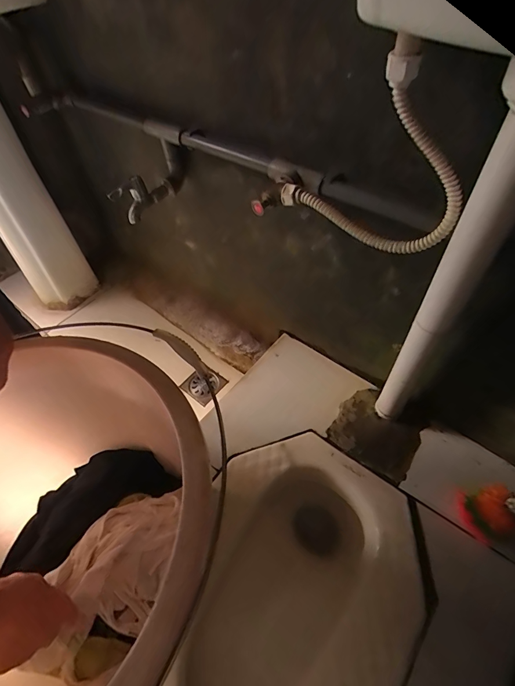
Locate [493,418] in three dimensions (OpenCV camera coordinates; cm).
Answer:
(39.1, 12.5, 59.1)

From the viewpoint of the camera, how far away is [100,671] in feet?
1.447

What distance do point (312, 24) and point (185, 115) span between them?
25.9cm

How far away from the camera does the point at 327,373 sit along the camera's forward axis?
2.486 feet

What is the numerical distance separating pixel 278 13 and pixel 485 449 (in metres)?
0.726

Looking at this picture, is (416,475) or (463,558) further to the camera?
(416,475)

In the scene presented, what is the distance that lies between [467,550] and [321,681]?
280 millimetres

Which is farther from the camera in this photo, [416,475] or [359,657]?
[416,475]

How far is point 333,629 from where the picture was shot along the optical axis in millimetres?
515

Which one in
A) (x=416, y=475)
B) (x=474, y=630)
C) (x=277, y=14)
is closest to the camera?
(x=277, y=14)

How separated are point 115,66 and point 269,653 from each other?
958mm

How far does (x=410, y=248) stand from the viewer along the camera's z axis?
16.47 inches

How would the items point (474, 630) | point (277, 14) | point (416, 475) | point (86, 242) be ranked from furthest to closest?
1. point (86, 242)
2. point (416, 475)
3. point (474, 630)
4. point (277, 14)

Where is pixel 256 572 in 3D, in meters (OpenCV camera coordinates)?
(-0.002, 0.376, 0.585)

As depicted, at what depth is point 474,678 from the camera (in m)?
0.456

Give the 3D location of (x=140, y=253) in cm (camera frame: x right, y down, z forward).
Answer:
(-33.1, -25.4, 100.9)

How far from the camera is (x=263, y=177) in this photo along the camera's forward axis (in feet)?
1.817

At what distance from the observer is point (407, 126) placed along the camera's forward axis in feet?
1.117

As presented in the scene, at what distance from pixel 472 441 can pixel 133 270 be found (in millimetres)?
963

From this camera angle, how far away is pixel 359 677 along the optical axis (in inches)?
18.86

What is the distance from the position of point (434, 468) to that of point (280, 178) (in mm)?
536

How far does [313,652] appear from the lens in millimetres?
506

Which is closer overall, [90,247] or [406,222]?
[406,222]
